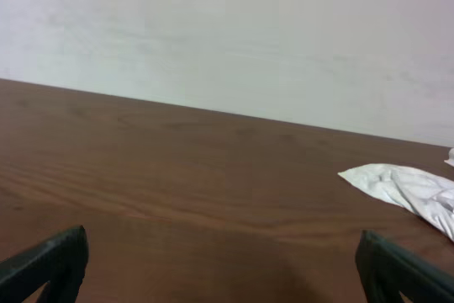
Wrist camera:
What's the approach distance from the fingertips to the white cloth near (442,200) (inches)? 9.8 inches.
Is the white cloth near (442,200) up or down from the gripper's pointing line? Down.
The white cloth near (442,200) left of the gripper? No.
